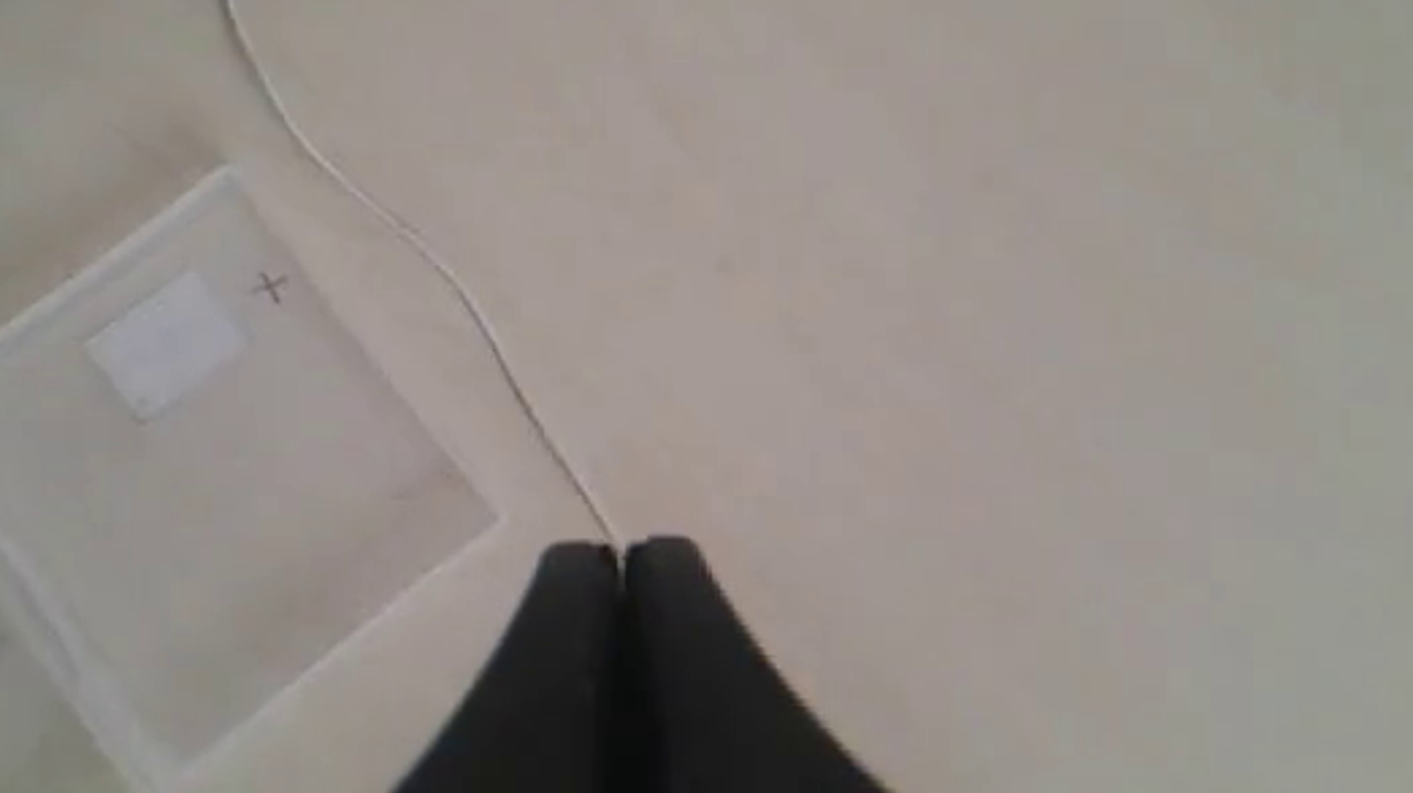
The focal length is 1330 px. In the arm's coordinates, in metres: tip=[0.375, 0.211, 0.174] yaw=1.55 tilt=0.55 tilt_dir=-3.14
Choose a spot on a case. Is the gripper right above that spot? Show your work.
Case: at (280, 485)
Going straight down, the gripper lands at: (599, 579)
Error right in the picture: about -0.075 m
Error up in the picture: about 0.020 m
Picture right, in the arm's axes = (cos(yaw), sin(yaw)) = (cos(1.55), sin(1.55)) = (0.021, 1.000)
Picture up, in the arm's axes = (-sin(yaw), cos(yaw)) = (-1.000, 0.021)
Move = error right * picture right + error up * picture up = -0.075 * (0.021, 1.000) + 0.020 * (-1.000, 0.021) = (-0.022, -0.075) m
New position = tip + move = (0.375, 0.211) + (-0.022, -0.075) = (0.353, 0.136) m
Distance to move = sqrt((-0.022)^2 + (-0.075)^2) = 0.078 m
Lined up (within 0.02 m)? 0.078 >= 0.02, so no
